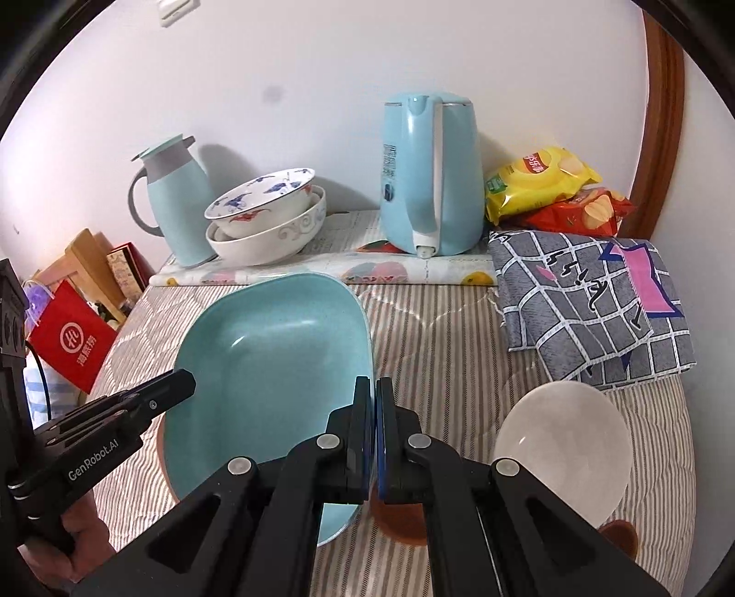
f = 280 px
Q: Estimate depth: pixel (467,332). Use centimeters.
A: 28.9 cm.
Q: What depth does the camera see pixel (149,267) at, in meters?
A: Roughly 0.670 m.
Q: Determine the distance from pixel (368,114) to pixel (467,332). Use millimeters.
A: 352 mm
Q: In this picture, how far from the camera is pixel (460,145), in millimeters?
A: Maybe 264 mm.
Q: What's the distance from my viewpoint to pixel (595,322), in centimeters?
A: Close to 22.2 cm.
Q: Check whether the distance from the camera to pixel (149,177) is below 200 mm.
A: no
